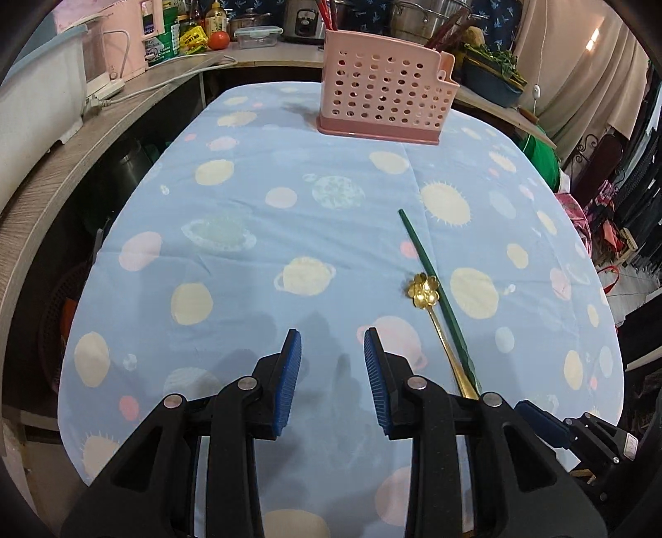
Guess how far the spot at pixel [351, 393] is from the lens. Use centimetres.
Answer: 14.9 cm
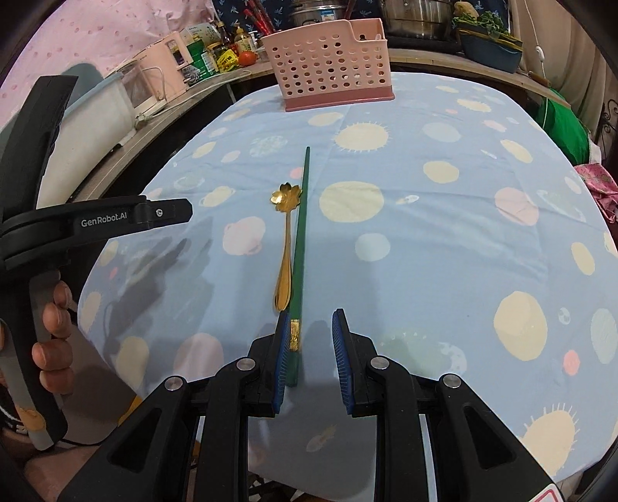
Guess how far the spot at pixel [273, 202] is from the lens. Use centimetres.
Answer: 21.4 cm
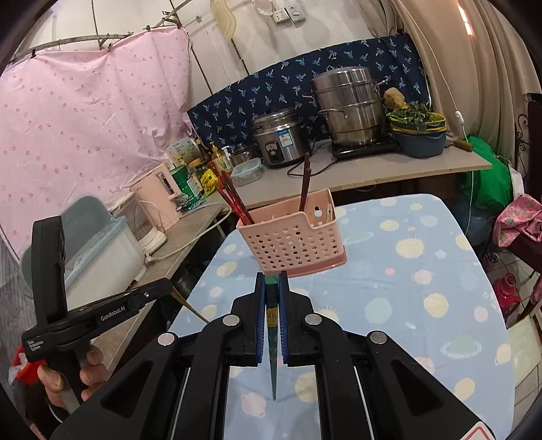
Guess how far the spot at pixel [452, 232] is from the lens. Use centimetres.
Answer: 33.8 cm
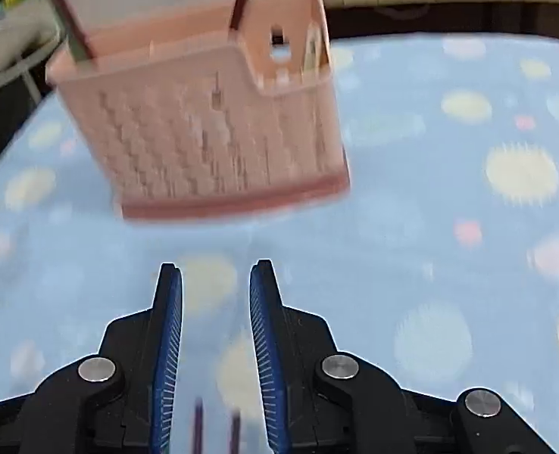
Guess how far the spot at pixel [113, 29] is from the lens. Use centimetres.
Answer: 30.5 cm
